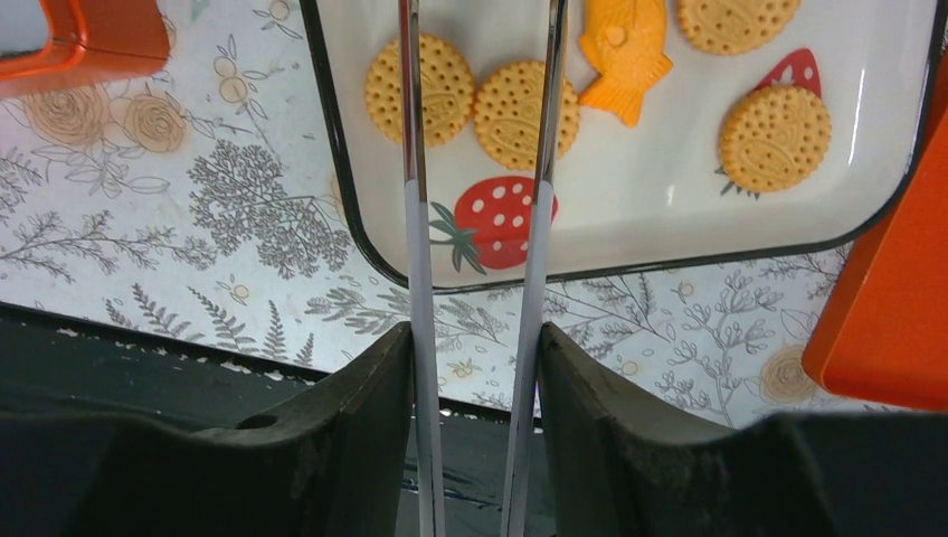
Input: If this photo were flipped top-to-bottom, on which side would the white tray at pixel 671,224 appear, left or right?
Output: Right.
Input: Facing the same way as the lens, would the white tray at pixel 671,224 be off to your left or right?
Output: Right.
